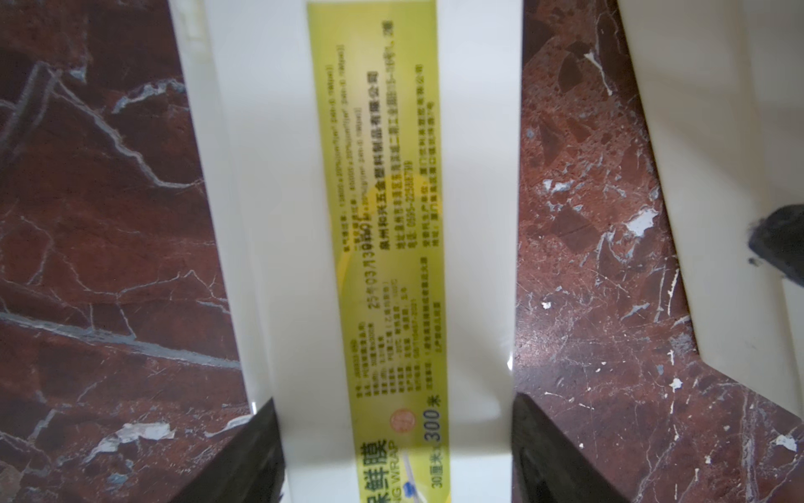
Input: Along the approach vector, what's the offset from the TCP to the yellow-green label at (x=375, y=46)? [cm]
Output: 1.5
